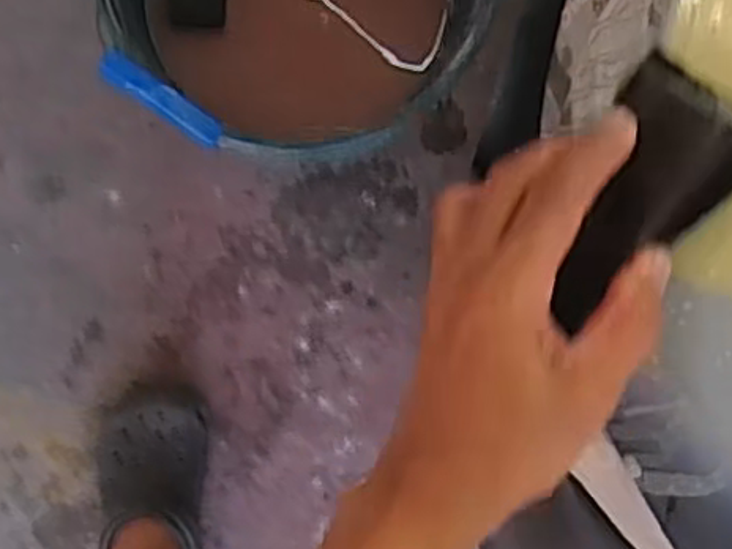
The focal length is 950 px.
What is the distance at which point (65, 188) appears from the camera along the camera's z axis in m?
1.028

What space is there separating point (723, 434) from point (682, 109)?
0.128 metres

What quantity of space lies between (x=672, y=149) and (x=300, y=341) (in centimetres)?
70.9

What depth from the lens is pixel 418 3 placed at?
2.873 feet

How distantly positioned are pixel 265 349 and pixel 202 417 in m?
0.100

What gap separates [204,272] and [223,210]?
70 millimetres

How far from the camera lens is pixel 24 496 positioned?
103.5 centimetres

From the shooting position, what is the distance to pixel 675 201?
1.213 ft

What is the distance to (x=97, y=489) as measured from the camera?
1.039 m

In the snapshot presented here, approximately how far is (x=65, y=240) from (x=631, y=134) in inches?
31.15

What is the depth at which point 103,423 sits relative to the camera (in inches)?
40.92

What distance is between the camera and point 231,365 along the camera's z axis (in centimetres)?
104.2

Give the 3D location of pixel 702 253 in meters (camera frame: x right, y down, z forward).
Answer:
(0.133, -0.008, 0.375)

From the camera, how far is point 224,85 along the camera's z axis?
865 mm

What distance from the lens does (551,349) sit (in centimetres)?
35.4

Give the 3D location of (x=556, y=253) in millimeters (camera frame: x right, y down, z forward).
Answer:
(70, -8, 348)

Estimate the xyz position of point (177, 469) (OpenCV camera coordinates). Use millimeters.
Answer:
(-193, 200, 965)
